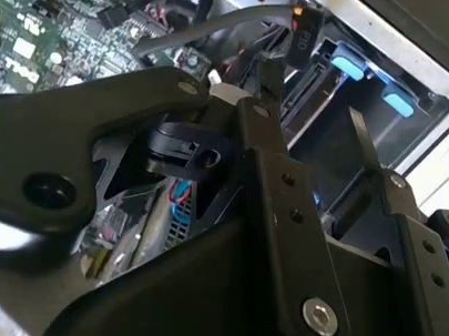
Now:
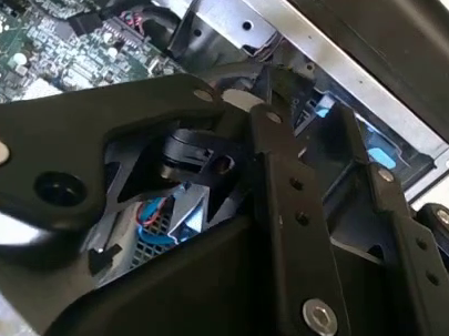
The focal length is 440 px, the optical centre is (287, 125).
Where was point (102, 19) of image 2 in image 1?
[128, 12]
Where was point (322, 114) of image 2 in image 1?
[338, 64]
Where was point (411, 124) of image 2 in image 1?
[424, 65]
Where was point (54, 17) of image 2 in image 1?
[85, 16]
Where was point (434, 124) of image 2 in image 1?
[446, 63]
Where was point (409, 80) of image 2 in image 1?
[417, 18]
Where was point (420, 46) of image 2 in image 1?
out of view
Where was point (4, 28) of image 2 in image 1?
[41, 30]
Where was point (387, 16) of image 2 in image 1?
out of view
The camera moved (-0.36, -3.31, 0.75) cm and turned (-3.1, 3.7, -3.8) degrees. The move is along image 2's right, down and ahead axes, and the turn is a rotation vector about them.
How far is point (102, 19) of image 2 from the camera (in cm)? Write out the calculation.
In image 1: (128, 12)
Lens distortion: small
Without the rotation = (128, 12) rotated by (3.1, -3.7, 3.8) degrees = (101, -29)
Disparity in y = -29 - 19 = -48 px
Pixels from centre = -29 - 125 = -154 px
Depth = (focal length * move down - pixels from centre * move ahead) / disparity = (440 * (-3.31) - (-154) * 0.75) / (-48) = (-1456.4 - (-115.5)) / (-48) = -1340.9 / (-48) = 27.9 cm
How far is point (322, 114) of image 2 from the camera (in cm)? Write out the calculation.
In image 1: (338, 64)
Lens distortion: small
Without the rotation = (338, 64) rotated by (3.1, -3.7, 3.8) degrees = (314, 43)
Disparity in y = 43 - 114 = -71 px
Pixels from centre = 43 - 125 = -82 px
Depth = (focal length * move down - pixels from centre * move ahead) / disparity = (440 * (-3.31) - (-82) * 0.75) / (-71) = (-1456.4 - (-61.5)) / (-71) = -1394.9 / (-71) = 19.6 cm
